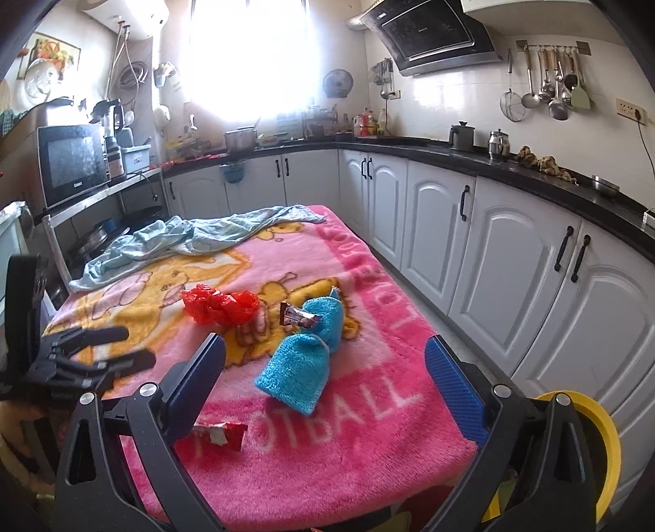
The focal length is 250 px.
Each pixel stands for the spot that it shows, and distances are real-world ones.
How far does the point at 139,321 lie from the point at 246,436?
11.75 inches

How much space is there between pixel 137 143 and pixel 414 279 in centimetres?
211.4

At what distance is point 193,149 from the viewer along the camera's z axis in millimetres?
1658

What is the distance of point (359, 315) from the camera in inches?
13.99

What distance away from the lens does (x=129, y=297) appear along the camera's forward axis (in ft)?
1.33

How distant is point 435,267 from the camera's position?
3.305 ft

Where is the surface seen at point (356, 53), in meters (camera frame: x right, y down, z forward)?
(0.301, -2.081, 1.751)

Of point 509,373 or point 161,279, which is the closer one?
point 161,279

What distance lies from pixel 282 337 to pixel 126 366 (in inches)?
8.44

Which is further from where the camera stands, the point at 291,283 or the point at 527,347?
the point at 527,347

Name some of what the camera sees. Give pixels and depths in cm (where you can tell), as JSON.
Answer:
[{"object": "light blue cloth", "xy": [184, 242], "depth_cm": 59.0}, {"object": "yellow-rimmed bin", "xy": [592, 445]}, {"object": "blue pouch", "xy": [303, 364], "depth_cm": 24.6}]

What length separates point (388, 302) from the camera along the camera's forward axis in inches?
14.73

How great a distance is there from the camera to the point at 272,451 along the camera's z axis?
188 mm

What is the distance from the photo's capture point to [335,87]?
187.0cm

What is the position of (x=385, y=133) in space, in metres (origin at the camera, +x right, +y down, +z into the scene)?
(0.504, -1.124, 1.833)

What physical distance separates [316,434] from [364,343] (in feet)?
0.45

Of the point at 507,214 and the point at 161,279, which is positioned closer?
the point at 161,279

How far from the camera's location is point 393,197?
119.8 centimetres
